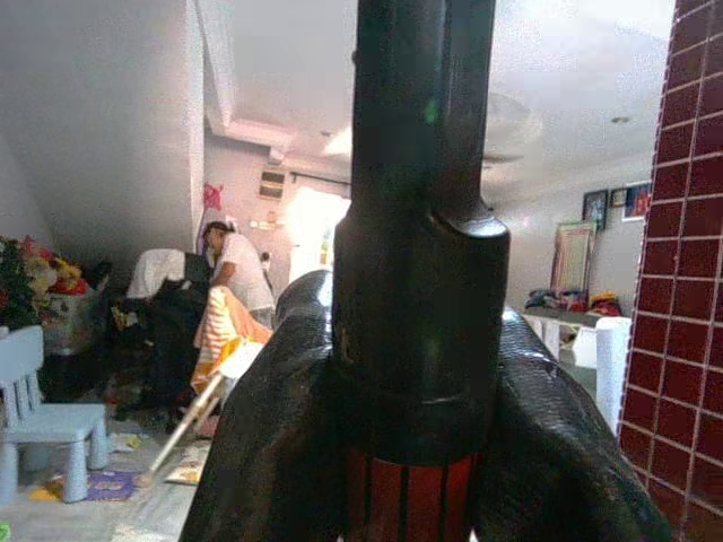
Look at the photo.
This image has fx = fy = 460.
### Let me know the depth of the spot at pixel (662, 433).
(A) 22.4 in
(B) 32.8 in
A

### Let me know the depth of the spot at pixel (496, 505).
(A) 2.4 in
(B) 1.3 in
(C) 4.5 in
A

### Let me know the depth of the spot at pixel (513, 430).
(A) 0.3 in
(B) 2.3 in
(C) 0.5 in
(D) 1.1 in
B

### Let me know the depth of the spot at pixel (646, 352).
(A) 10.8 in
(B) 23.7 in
B

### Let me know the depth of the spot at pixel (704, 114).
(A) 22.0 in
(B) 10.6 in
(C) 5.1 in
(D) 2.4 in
A

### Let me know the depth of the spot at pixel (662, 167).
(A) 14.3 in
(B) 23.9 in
B

